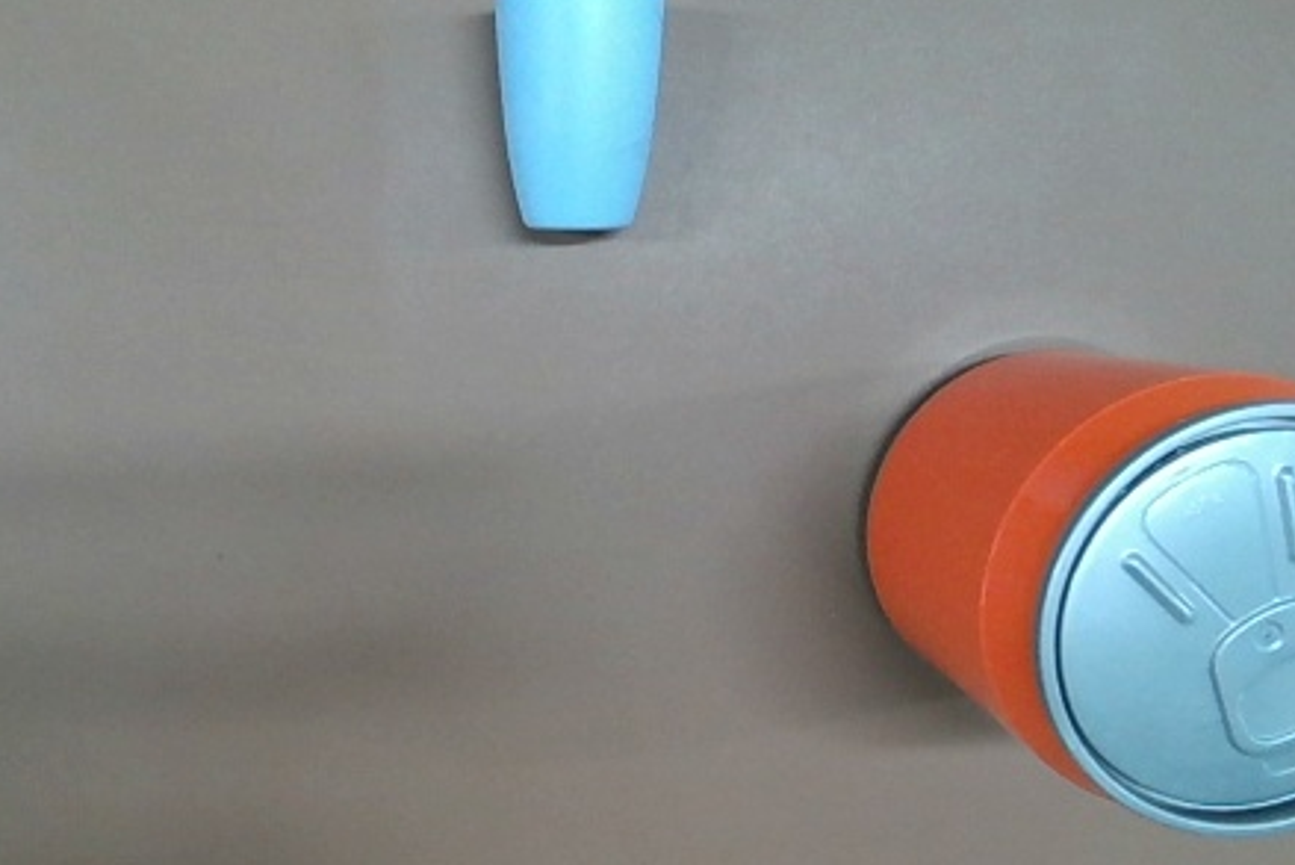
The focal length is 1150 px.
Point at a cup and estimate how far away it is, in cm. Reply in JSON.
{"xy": [576, 36], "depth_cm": 49.8}
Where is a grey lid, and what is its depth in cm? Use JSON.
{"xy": [1258, 627], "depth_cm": 41.2}
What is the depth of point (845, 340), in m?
0.59
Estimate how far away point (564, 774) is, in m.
0.64
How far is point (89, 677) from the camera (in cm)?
62.9
